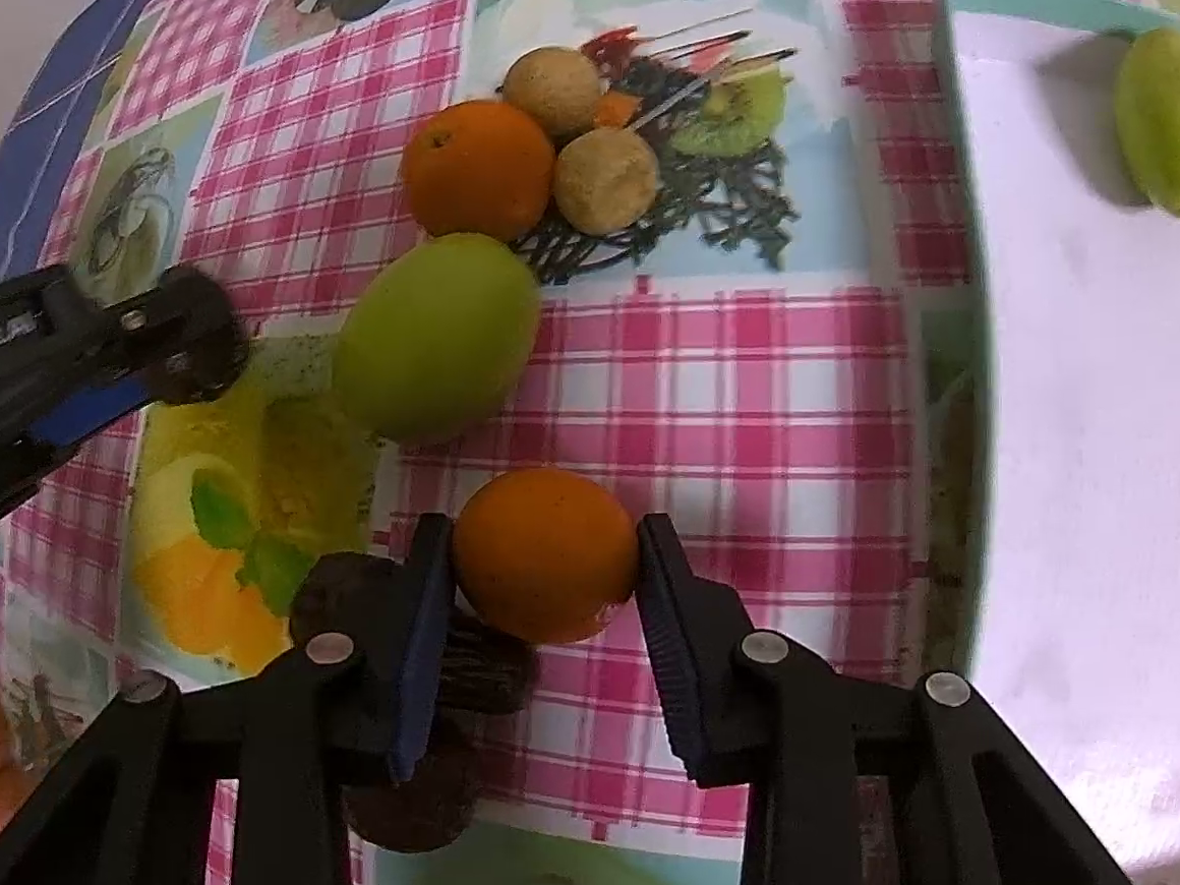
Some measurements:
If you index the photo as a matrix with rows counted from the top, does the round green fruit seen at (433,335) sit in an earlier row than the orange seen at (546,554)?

yes

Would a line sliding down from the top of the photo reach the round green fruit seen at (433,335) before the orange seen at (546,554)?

yes

